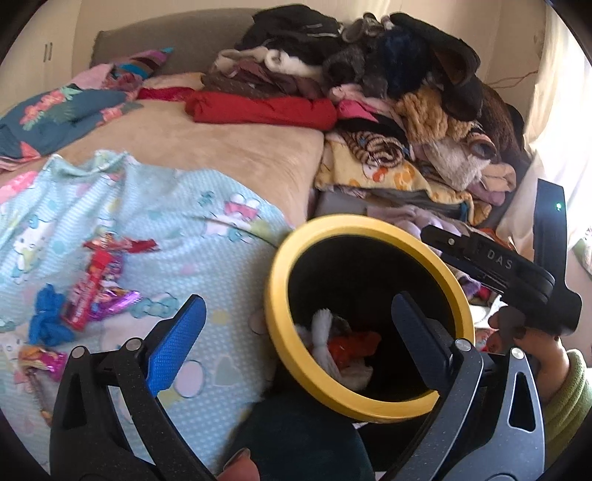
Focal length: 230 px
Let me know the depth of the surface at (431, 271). about 29.6cm
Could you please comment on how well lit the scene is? The scene is well lit, with bright light near the pale curtain on the right.
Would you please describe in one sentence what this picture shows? A person's hands hold a black gripper device over a bed with a light-blue cartoon sheet and small colourful items, next to a round yellow-rimmed container and a large pile of clothes and fabrics.
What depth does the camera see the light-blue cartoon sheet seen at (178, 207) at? about 28.1cm
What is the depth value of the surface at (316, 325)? about 35.9cm
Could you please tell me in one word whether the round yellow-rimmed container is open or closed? Open
